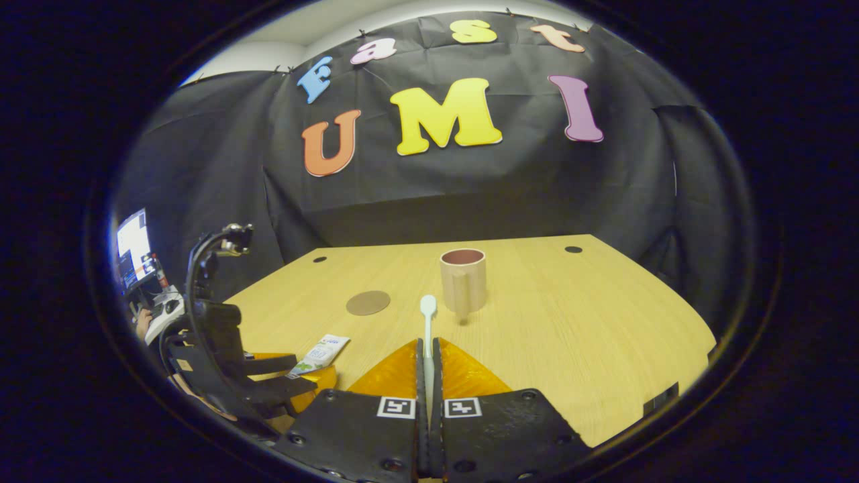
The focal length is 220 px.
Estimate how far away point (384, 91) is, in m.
0.600
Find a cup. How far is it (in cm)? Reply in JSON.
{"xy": [463, 278], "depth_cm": 29.4}
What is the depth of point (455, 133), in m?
0.599
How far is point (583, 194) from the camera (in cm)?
55.1
